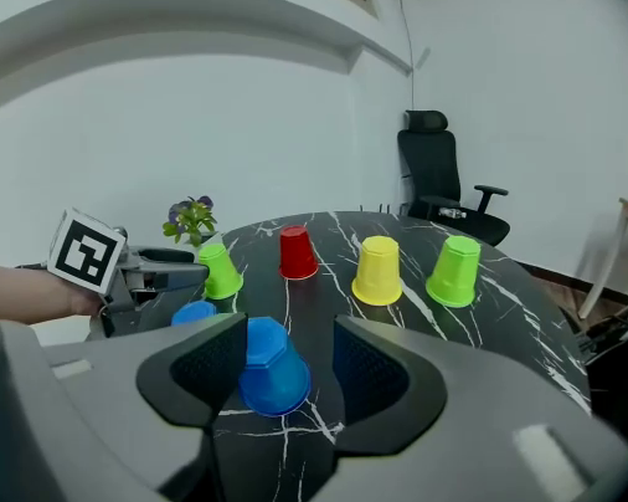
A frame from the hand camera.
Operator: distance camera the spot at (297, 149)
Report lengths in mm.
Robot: The spot at (297, 149) is at a depth of 700 mm.
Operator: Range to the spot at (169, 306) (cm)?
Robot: The z-distance from the camera to the spot at (169, 306) is 26.9 cm.
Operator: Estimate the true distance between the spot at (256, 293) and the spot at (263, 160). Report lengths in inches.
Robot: The spot at (263, 160) lies at a distance from the spot at (256, 293) of about 20.5 in.
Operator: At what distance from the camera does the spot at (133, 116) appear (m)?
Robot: In this image, the depth of the spot at (133, 116) is roughly 0.284 m.
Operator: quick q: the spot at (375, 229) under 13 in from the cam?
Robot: Nope
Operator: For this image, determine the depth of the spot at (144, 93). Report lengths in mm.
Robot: From the viewpoint of this photo, the spot at (144, 93) is 277 mm away.
